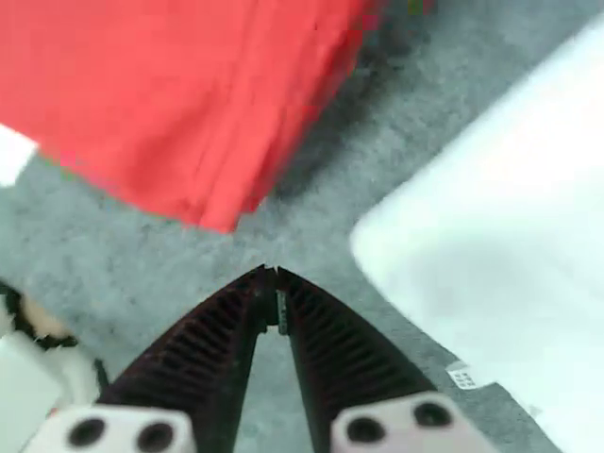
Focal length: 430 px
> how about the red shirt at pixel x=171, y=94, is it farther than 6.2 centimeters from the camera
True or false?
true
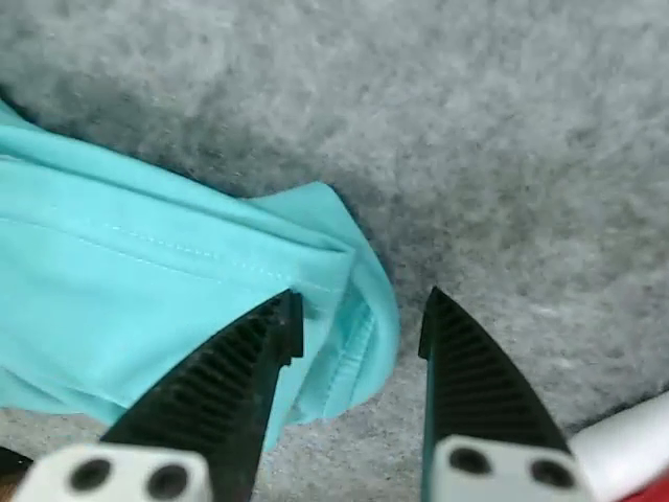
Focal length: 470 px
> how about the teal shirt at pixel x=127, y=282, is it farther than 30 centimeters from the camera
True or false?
false
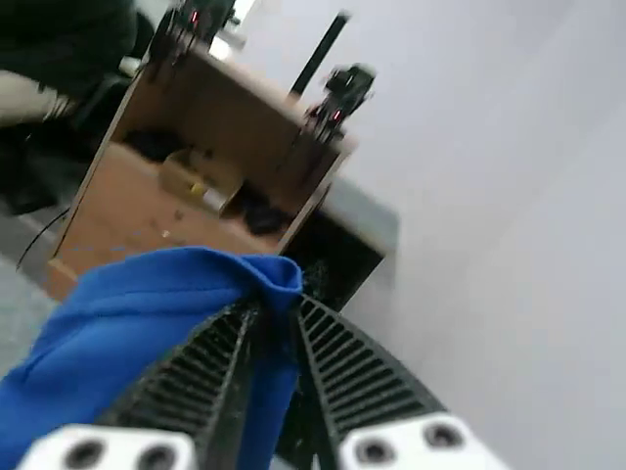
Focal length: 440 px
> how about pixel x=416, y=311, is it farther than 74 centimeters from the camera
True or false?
true
